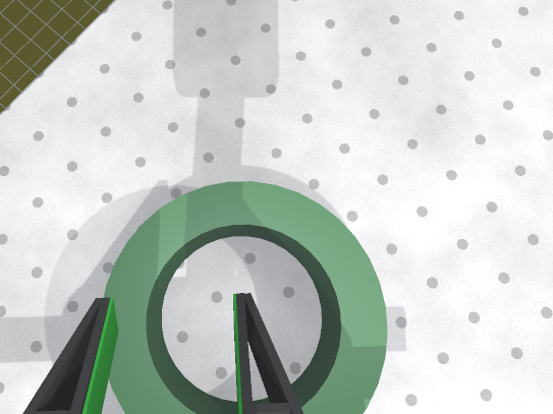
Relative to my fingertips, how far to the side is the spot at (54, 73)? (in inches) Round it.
Left 3 in

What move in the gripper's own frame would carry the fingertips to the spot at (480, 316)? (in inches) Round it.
Right 5 in, down 4 in and forward 4 in

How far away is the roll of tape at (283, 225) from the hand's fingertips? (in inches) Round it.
4 in

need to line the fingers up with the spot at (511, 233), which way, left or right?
Right

